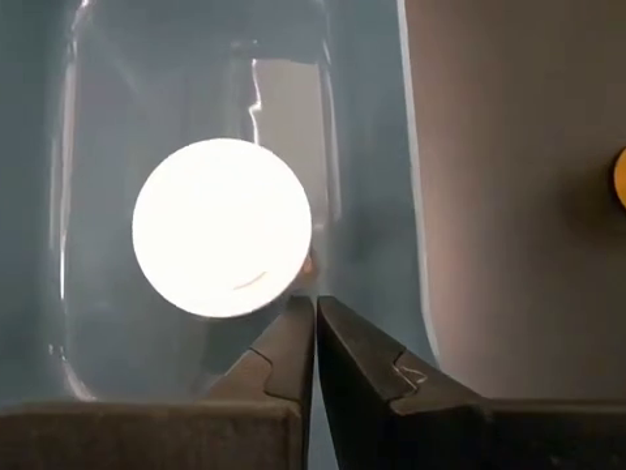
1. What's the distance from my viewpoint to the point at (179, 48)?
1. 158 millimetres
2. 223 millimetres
2. 223 millimetres
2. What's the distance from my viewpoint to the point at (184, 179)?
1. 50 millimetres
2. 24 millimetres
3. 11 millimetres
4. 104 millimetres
4. 104 millimetres
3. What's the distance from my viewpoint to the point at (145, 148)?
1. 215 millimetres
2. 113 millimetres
1. 215 millimetres
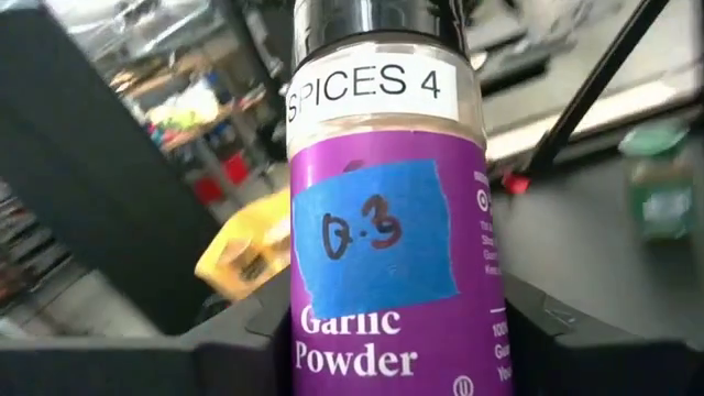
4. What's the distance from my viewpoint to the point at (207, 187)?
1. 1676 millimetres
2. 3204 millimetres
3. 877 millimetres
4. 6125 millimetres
2. 3204 millimetres
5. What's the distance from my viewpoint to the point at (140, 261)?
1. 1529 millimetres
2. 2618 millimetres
1. 1529 millimetres
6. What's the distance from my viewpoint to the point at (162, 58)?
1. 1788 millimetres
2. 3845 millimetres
2. 3845 millimetres
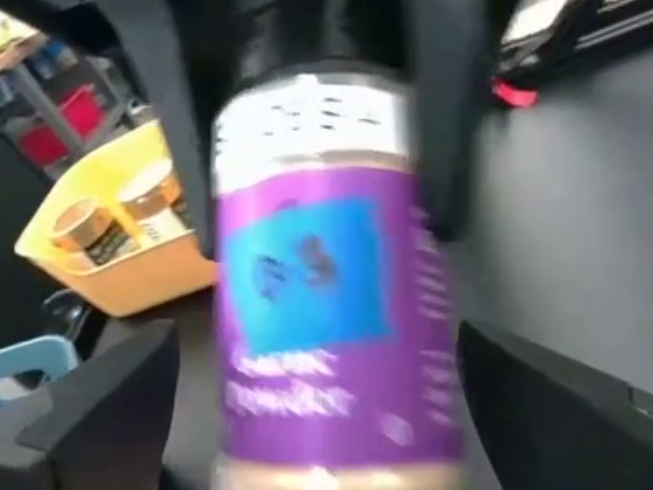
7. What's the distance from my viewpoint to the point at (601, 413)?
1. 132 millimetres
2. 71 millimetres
2. 71 millimetres
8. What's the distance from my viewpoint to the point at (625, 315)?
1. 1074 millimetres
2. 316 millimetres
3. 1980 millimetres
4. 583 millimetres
2. 316 millimetres
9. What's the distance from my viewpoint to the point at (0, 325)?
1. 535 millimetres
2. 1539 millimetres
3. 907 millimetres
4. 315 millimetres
2. 1539 millimetres
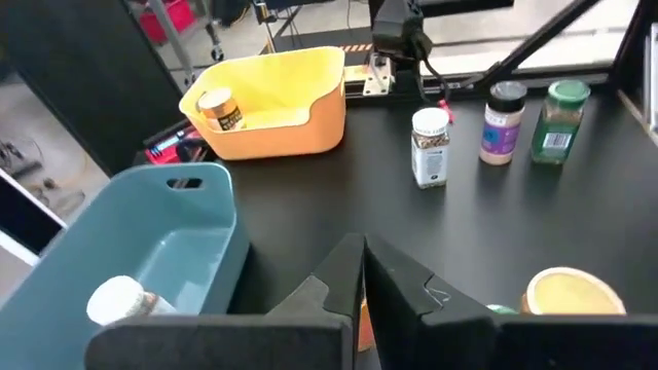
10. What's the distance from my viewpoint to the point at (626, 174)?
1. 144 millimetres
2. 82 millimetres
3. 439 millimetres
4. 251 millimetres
3. 439 millimetres
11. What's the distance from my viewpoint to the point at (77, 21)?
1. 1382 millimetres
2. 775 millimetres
1. 1382 millimetres
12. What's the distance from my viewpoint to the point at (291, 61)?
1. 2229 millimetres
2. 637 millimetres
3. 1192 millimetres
2. 637 millimetres
